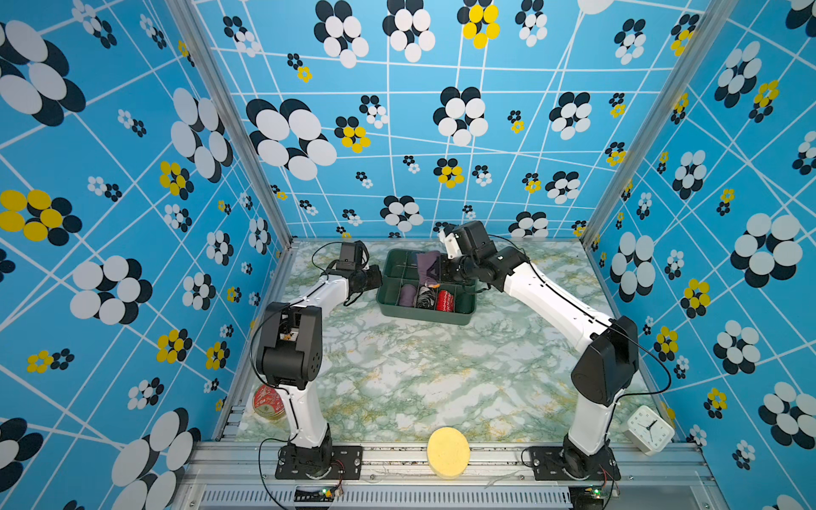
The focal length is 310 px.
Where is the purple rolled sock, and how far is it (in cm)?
(408, 293), 99.6 cm
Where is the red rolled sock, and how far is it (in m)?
(445, 300), 0.981 m
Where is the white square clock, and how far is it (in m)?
(646, 430), 0.772 m
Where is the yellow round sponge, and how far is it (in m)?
(449, 451), 0.739 m
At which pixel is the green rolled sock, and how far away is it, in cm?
(465, 302), 97.9 cm
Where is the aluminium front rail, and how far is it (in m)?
(232, 475), 0.733 m
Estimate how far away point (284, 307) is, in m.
0.54
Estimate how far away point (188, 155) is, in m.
0.74
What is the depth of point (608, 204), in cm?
109.8
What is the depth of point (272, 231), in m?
1.17
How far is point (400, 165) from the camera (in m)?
1.03
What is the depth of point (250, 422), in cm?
81.4
